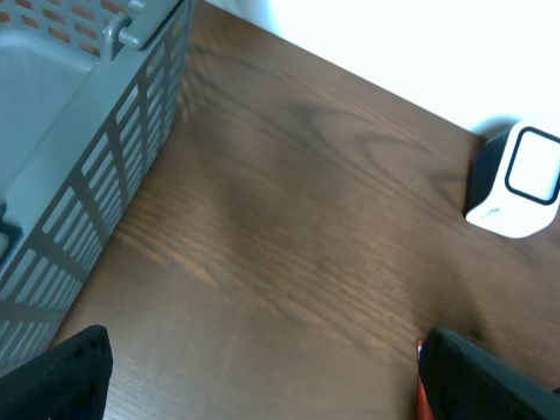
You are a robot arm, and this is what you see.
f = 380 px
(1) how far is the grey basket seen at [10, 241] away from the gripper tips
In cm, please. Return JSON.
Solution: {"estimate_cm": 12.0}
